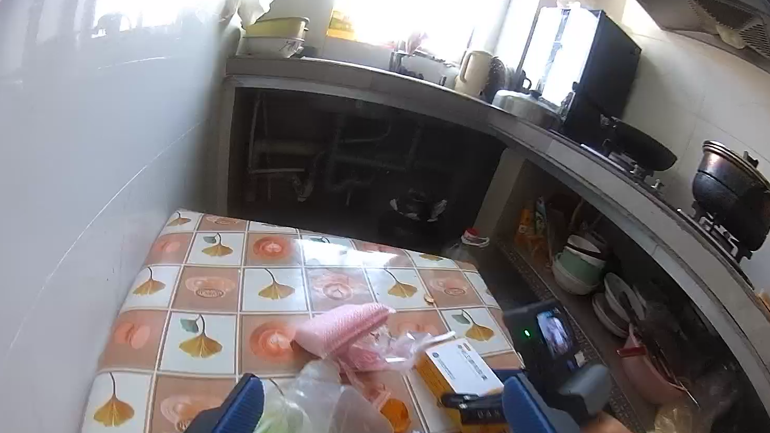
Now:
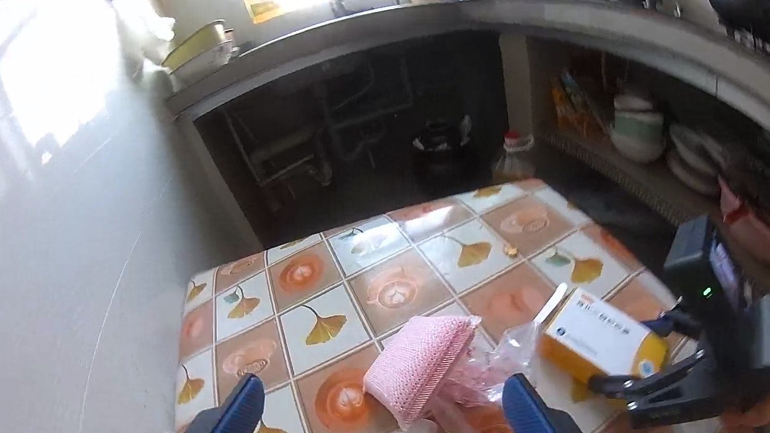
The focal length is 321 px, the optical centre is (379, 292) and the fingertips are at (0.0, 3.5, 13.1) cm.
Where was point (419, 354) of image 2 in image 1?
[345, 317]
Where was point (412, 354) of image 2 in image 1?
[340, 316]
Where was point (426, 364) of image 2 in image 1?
[349, 322]
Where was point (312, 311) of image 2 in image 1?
[271, 276]
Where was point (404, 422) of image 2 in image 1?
[324, 351]
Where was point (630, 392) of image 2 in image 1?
[465, 401]
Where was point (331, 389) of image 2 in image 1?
[266, 330]
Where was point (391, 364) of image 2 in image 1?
[321, 320]
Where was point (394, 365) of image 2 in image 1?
[324, 321]
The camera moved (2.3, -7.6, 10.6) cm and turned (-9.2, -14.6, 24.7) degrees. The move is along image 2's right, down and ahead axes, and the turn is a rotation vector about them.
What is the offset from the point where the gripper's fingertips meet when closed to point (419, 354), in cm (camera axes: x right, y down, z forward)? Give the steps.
Same point in image 1: (345, 317)
Lens distortion: small
Corrected for the turn = (345, 317) rotated by (9.2, 14.6, -24.7) degrees = (428, 261)
Shift in y = 261 - 354 = -93 px
Pixels from centre = 261 - 292 = -31 px
Depth = (focal length * move down - pixels from centre * move ahead) / shift = (321 * (-7.6) - (-31) * 10.6) / (-93) = (-2439.6 - (-328.6)) / (-93) = -2111 / (-93) = 22.7 cm
Right of the camera = (x - centre x) * depth / focal length = (419 - 379) * 22.7 / 321 = 2.8 cm
Down from the camera = (y - centre y) * depth / focal length = (354 - 292) * 22.7 / 321 = 4.4 cm
Offset = (right, down, depth) - fingertips = (2.8, 4.4, 22.7) - (0.0, 3.5, 13.1) = (2.8, 0.9, 9.6) cm
Between the fingers? no
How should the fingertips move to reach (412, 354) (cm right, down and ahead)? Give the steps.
Same point in image 1: (340, 316)
Lens distortion: small
Corrected for the turn = (340, 316) rotated by (9.2, 14.6, -24.7) degrees = (422, 262)
Shift in y = 262 - 354 = -92 px
Pixels from centre = 262 - 292 = -30 px
Depth = (focal length * move down - pixels from centre * move ahead) / shift = (321 * (-7.6) - (-30) * 10.6) / (-92) = (-2439.6 - (-318)) / (-92) = -2121.6 / (-92) = 23.1 cm
Right of the camera = (x - centre x) * depth / focal length = (412 - 379) * 23.1 / 321 = 2.4 cm
Down from the camera = (y - centre y) * depth / focal length = (354 - 292) * 23.1 / 321 = 4.5 cm
Offset = (right, down, depth) - fingertips = (2.4, 4.5, 23.1) - (0.0, 3.5, 13.1) = (2.4, 1.0, 10.0) cm
Between the fingers? no
